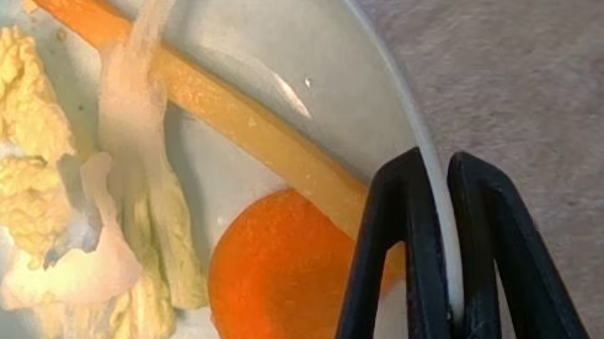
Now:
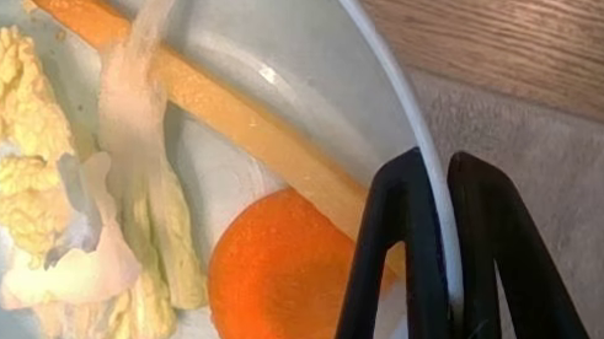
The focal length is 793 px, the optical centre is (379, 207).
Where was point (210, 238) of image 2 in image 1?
moved
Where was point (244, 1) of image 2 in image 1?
moved
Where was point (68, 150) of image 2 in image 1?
moved
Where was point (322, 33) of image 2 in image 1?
moved
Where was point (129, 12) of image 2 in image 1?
moved
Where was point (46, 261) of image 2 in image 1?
moved
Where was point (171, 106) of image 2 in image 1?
moved
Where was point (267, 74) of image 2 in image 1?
moved
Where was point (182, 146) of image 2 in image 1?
moved
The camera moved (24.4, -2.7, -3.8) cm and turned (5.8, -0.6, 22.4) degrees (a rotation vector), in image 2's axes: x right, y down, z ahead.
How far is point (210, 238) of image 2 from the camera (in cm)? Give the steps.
Match in image 1: it moved, so can't triangulate
Estimated depth: about 16.1 cm
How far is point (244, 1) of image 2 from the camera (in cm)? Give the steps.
Match in image 1: it moved, so can't triangulate
Estimated depth: about 14.4 cm
